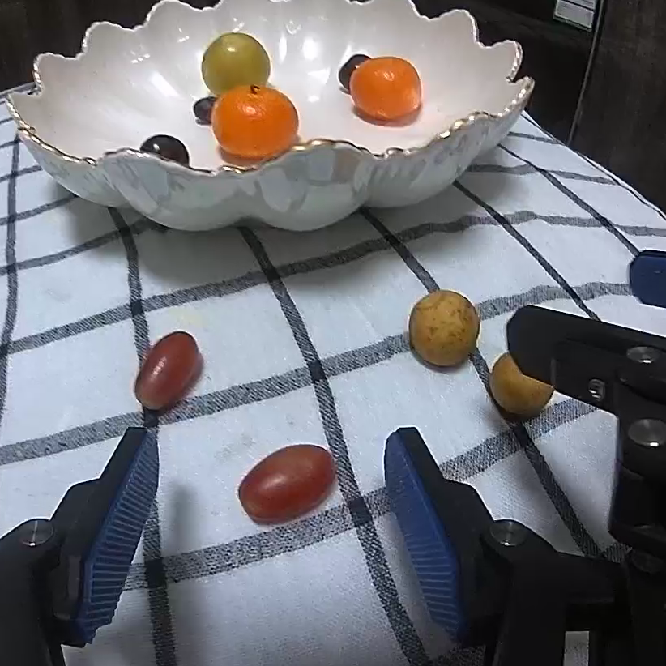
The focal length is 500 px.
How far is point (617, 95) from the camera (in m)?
0.393
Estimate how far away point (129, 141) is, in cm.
29.3
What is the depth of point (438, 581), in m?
0.076
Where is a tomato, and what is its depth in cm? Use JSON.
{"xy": [285, 481], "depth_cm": 13.4}
